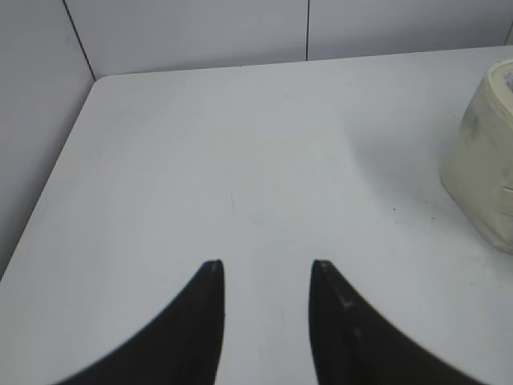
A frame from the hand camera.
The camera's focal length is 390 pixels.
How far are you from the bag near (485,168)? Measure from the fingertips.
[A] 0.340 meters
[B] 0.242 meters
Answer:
[A]
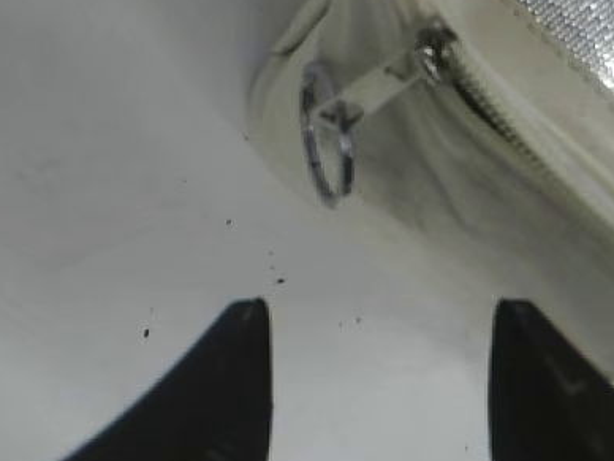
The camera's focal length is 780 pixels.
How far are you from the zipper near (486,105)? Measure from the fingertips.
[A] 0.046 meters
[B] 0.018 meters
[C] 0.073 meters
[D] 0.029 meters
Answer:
[A]
